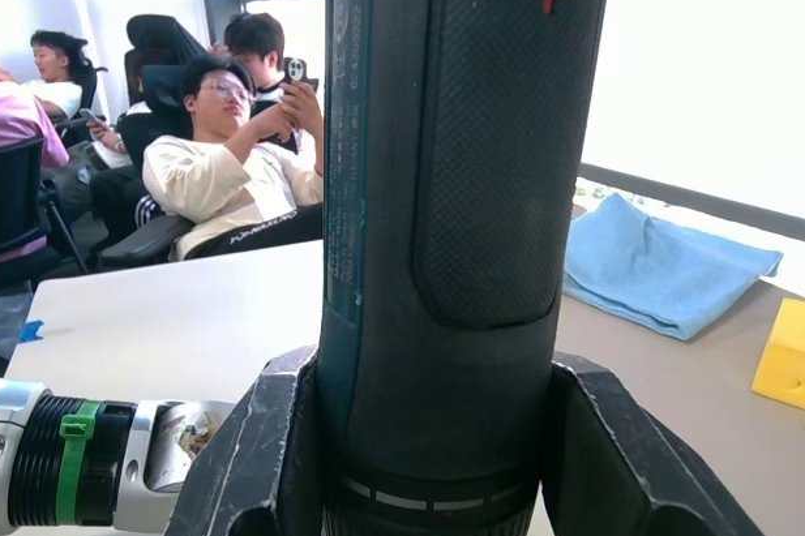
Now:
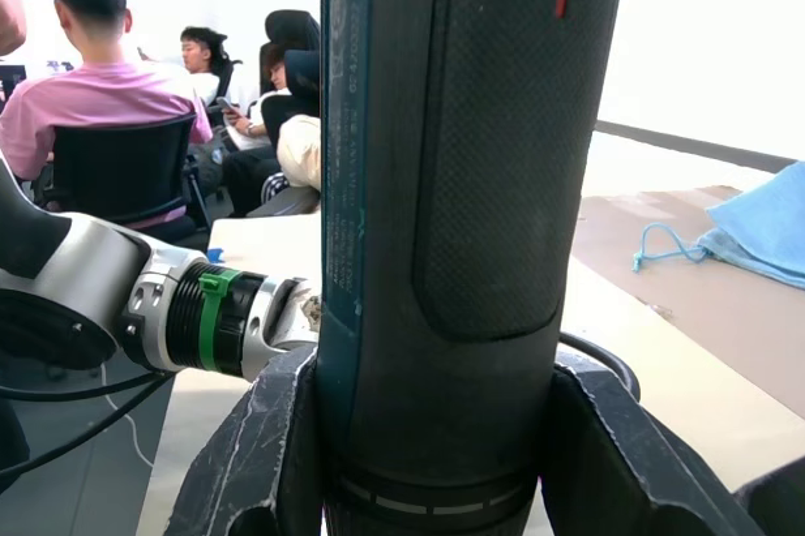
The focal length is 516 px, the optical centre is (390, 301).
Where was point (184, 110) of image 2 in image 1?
[29, 133]
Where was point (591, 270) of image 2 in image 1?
hidden
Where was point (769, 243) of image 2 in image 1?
[595, 271]
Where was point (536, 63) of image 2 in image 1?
on the gripper
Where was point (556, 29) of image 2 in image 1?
on the gripper
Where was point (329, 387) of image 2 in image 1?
on the gripper
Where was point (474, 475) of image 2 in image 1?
on the gripper
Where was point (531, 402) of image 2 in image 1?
on the gripper
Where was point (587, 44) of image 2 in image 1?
on the gripper
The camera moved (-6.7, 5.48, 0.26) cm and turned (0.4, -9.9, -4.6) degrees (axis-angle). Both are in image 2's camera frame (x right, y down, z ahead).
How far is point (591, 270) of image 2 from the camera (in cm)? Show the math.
Match in image 1: hidden, so can't triangulate
Depth by eye ≈ 53.0 cm
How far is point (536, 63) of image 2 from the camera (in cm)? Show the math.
Match in image 1: it moves with the camera, so can't triangulate
Depth by eye ≈ 5.5 cm
